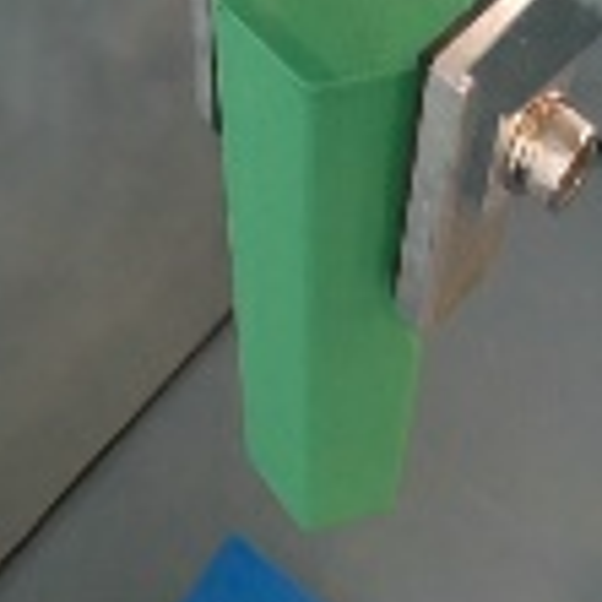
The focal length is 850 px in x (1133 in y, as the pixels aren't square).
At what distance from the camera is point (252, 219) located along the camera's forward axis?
0.476 ft

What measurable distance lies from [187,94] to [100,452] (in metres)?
0.171

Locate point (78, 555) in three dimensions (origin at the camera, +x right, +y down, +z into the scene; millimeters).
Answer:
(-118, 102, 446)

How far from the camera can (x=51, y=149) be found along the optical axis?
47.0 centimetres

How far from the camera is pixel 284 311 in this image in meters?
0.150

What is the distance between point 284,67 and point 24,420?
371 millimetres

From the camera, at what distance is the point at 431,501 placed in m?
0.465

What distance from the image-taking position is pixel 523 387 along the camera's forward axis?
50.9cm

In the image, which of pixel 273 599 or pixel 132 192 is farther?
pixel 132 192

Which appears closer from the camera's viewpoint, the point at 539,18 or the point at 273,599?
the point at 539,18

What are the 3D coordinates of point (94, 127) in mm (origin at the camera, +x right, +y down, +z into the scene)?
(-118, -74, 486)

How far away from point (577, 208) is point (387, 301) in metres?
0.478

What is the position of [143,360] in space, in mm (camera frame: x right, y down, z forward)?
(-92, 26, 495)

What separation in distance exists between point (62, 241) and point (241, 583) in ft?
0.599

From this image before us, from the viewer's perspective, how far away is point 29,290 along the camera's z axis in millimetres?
457

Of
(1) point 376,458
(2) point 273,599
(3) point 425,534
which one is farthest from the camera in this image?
(3) point 425,534

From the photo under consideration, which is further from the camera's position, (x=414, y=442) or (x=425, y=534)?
(x=414, y=442)

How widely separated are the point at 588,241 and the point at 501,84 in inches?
19.46

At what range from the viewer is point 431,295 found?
13.4 centimetres

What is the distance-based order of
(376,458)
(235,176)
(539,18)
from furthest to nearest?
(376,458) > (235,176) > (539,18)

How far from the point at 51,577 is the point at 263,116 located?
1.184 ft

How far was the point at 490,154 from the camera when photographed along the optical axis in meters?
0.116

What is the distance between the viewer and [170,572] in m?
0.442
